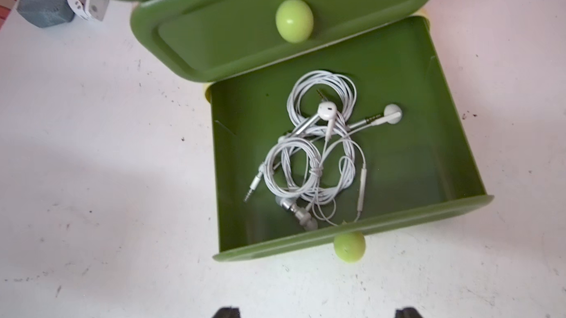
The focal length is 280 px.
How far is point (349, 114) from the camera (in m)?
0.271
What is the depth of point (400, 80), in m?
0.272
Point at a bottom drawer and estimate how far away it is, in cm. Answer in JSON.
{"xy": [423, 184], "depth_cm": 24.3}
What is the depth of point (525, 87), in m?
0.252
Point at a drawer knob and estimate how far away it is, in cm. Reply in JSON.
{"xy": [293, 14], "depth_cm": 17.1}
